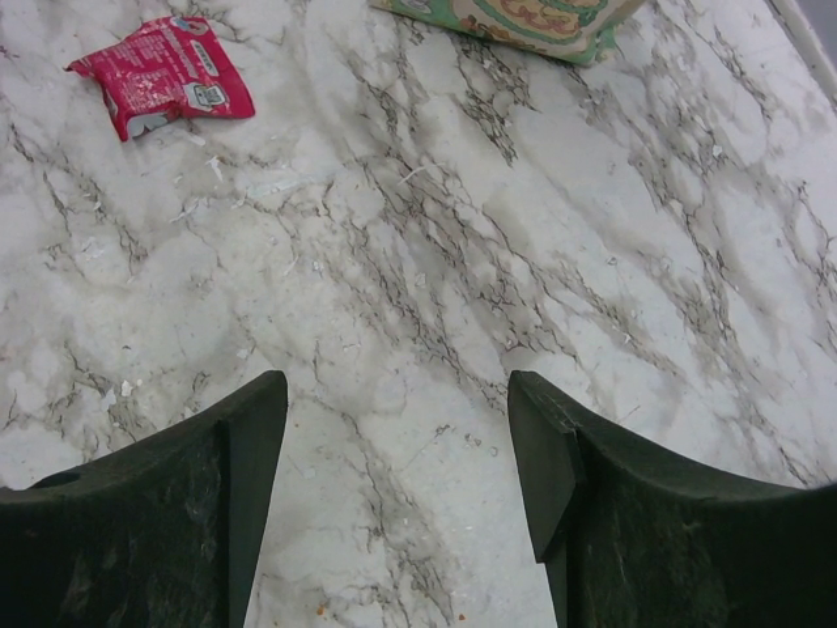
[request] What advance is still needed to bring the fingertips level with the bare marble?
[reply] 207 millimetres
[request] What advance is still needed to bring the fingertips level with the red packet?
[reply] 259 millimetres
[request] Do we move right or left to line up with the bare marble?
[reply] right
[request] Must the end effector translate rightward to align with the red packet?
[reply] no
